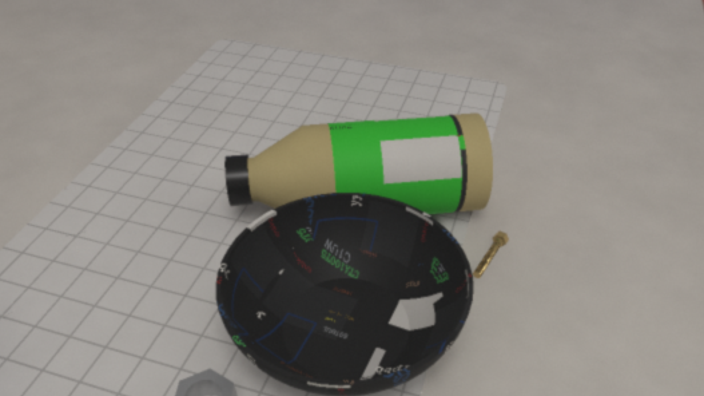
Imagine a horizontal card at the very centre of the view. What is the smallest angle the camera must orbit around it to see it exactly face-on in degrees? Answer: 50
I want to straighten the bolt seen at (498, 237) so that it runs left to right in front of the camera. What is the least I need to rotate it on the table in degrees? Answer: 58
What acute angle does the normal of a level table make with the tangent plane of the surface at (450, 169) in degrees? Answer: 32
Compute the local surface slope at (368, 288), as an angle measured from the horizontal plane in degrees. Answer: 2
